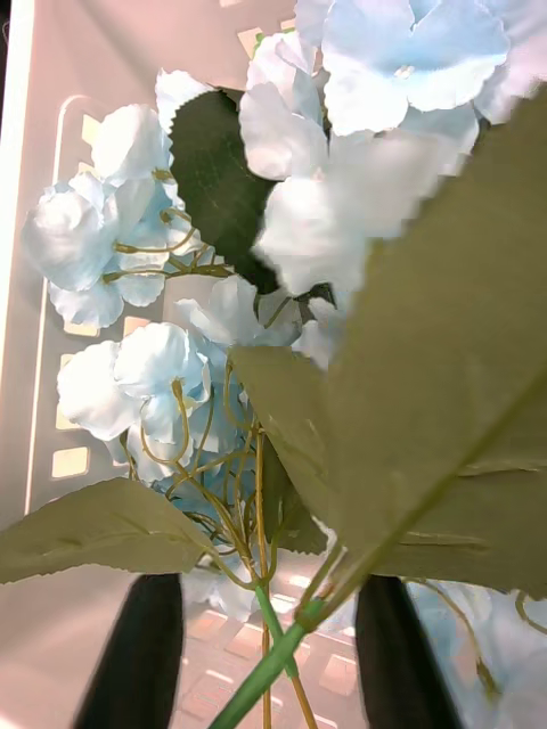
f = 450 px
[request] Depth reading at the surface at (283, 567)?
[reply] Close to 25.1 cm.
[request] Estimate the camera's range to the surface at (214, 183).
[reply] Depth: 16.5 cm.
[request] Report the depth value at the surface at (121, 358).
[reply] It's 17.4 cm away.
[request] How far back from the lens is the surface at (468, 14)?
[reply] Around 12.0 cm.
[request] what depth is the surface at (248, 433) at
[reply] It's about 19.0 cm away.
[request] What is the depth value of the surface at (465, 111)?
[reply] The depth is 12.3 cm.
